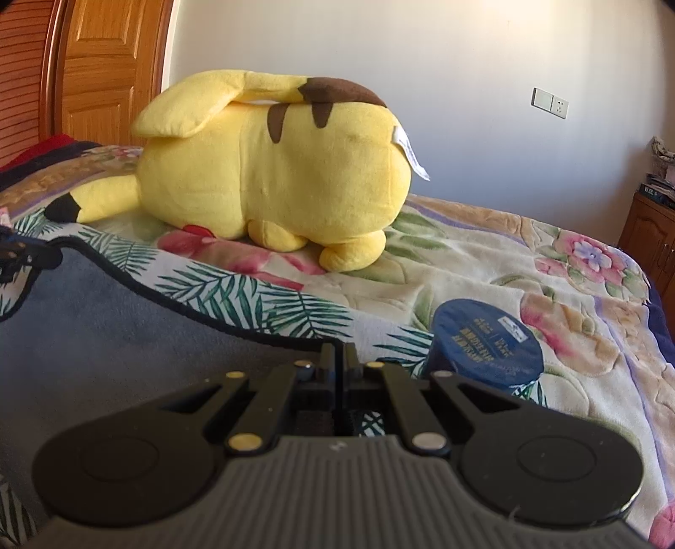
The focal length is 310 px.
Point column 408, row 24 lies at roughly 95.5 centimeters from the camera.
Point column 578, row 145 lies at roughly 97.1 centimeters from the camera.
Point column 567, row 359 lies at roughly 26.5 centimeters from the camera.
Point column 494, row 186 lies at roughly 119.2 centimeters from the camera.
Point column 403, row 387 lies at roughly 7.9 centimeters from the camera.
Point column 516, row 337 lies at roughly 15.4 centimeters from the camera.
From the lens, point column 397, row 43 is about 101.6 centimeters away.
